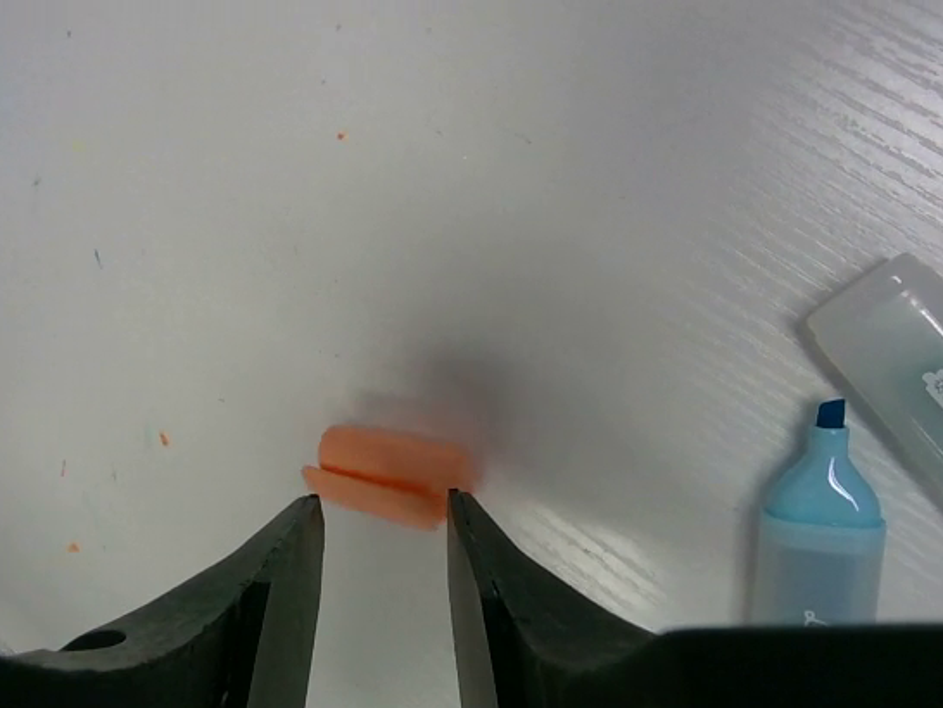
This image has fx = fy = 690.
- Need the left-right offset of the blue marker seen at [821, 544] wrt the fingertips.
- right by 92 millimetres
- Should the end effector go left or right so it's aligned with the white container seen at [885, 332]?
- right
- Compute the distance along the gripper's forward axis from the finger tips to the white container seen at [885, 332].
- 15 millimetres
